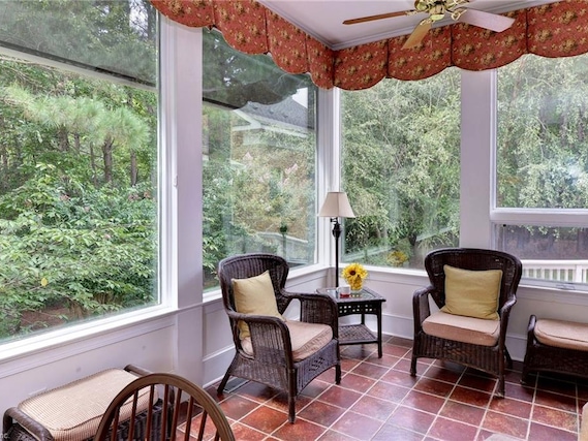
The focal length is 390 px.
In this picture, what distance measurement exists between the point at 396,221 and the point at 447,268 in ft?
2.76

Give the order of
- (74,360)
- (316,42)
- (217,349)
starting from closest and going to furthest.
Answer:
(74,360)
(217,349)
(316,42)

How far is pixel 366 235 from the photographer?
4.18 m

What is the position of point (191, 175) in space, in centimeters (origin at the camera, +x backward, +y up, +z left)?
(-270, 31, 71)

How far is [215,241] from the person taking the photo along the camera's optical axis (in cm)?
304

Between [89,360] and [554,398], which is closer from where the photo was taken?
[89,360]

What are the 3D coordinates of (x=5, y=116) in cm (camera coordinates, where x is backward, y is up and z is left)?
(-193, 51, 141)

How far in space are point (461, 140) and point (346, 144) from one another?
4.03ft

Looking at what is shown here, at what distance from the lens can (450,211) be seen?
367 centimetres

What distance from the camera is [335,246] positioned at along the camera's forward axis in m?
4.12

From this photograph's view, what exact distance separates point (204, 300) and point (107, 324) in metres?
0.73

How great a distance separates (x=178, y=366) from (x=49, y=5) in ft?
7.32

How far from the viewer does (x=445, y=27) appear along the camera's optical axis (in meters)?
3.45

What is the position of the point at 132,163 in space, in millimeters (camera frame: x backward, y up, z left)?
(-2472, 358, 1013)

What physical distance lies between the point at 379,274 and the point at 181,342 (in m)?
2.15

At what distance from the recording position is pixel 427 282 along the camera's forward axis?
12.1 ft

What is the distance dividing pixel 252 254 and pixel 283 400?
1076 mm

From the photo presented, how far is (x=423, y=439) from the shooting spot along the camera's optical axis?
222 centimetres

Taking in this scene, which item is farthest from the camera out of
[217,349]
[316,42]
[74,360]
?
[316,42]

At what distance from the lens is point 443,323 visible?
2.90 m

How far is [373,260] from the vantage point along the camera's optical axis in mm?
4140

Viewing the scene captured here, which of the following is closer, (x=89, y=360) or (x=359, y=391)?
(x=89, y=360)
